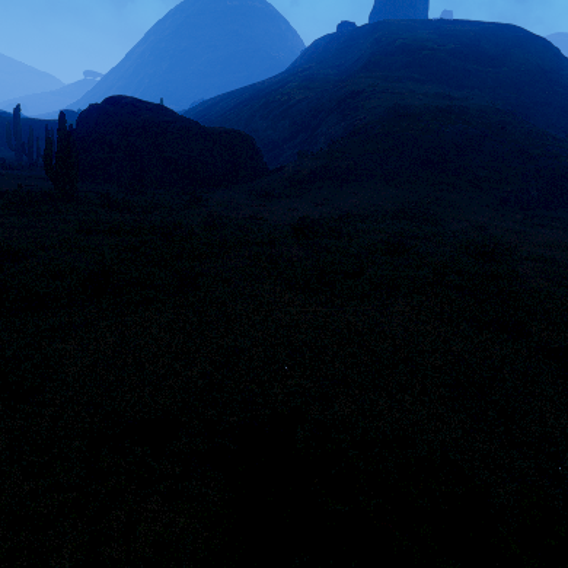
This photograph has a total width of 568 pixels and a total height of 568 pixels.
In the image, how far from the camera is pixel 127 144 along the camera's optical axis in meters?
24.8

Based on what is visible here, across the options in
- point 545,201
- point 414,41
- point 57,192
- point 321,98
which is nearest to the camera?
point 57,192

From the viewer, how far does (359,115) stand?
34.8 metres

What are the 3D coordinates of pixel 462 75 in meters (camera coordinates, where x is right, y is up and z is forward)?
(20.72, 24.22, 51.03)

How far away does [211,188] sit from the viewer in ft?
81.6

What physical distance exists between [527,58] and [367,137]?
1661 inches

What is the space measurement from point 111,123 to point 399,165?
16.0 meters

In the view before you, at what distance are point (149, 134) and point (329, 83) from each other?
39.5 meters

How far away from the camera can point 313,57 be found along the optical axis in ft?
242

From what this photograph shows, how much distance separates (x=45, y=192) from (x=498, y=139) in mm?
27140

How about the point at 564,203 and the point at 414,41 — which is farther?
the point at 414,41

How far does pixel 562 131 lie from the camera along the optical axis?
4423cm

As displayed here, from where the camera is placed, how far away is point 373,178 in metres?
24.5

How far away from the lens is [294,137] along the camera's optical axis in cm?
4359

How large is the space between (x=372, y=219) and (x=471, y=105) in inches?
1184

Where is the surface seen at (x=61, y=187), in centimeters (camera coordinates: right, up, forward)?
(-756, 333, 1600)

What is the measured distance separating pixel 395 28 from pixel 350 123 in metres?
46.1

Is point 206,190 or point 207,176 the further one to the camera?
point 207,176

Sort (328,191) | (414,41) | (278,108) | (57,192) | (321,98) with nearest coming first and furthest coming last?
1. (57,192)
2. (328,191)
3. (321,98)
4. (278,108)
5. (414,41)

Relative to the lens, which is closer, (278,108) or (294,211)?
(294,211)

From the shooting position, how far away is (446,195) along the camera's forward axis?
2143cm

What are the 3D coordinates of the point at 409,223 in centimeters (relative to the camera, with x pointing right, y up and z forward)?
(451, 217, 1636)

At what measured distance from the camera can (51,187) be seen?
68.7 ft
